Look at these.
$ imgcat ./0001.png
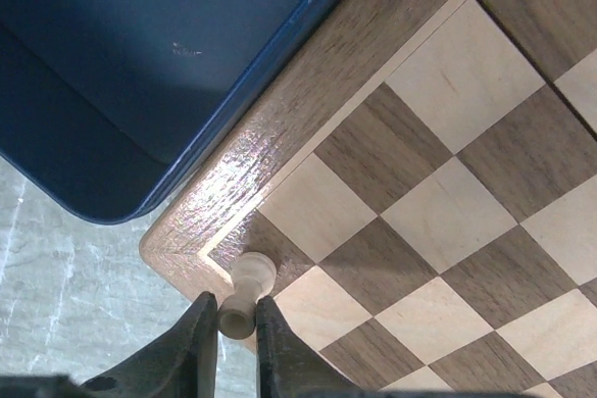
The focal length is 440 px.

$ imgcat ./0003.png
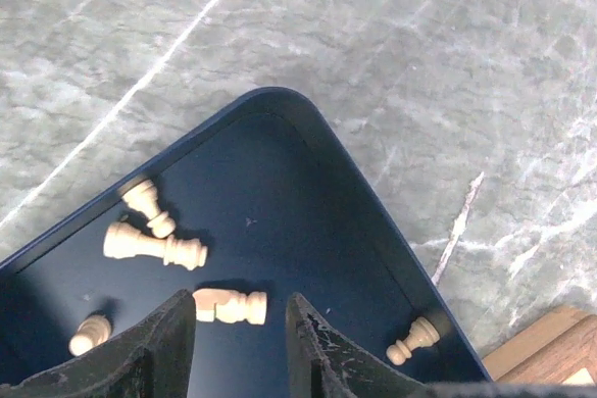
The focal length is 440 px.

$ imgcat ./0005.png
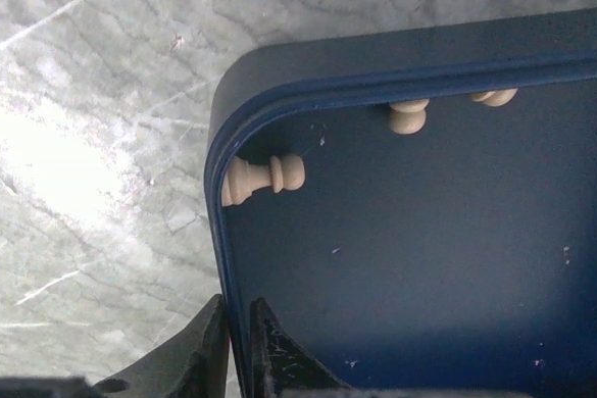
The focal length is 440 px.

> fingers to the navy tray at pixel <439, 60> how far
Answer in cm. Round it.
about 9 cm
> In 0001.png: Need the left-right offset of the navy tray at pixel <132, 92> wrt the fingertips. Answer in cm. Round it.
4 cm left
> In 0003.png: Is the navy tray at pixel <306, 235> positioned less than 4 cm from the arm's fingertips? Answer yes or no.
no
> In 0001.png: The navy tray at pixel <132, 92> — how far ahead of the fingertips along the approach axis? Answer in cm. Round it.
about 7 cm
